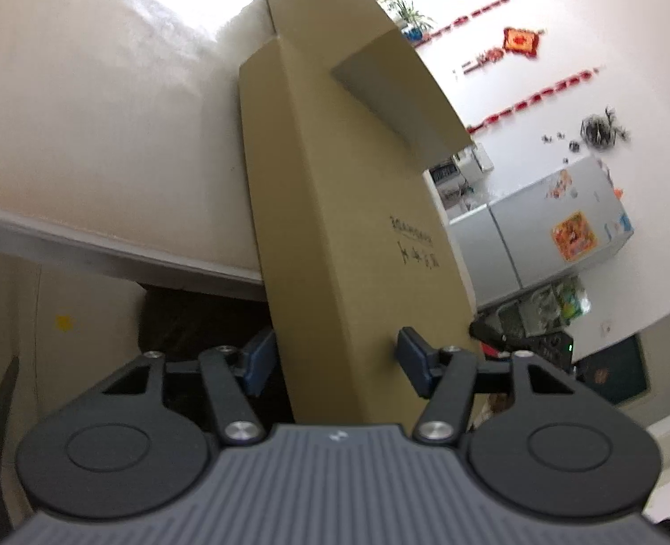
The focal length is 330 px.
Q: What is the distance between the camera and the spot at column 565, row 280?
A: From where the picture was taken, the spot at column 565, row 280 is about 1587 mm away.
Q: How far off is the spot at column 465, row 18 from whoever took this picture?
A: The picture puts the spot at column 465, row 18 at a depth of 2466 mm.
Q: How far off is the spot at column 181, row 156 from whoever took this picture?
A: The picture puts the spot at column 181, row 156 at a depth of 143 mm.
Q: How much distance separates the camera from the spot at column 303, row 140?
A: The picture puts the spot at column 303, row 140 at a depth of 146 mm.
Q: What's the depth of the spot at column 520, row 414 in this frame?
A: Measured from the camera, the spot at column 520, row 414 is 62 mm away.
